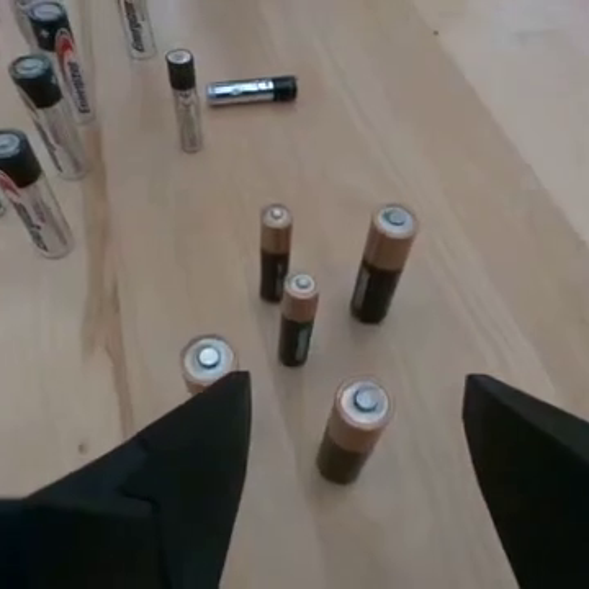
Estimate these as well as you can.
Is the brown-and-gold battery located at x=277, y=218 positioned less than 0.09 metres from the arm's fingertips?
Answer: yes
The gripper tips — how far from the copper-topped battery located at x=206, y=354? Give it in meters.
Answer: approximately 0.039 metres
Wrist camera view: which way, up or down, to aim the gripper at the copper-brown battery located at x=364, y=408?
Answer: down
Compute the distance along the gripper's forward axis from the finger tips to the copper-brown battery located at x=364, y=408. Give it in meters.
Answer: approximately 0.009 metres
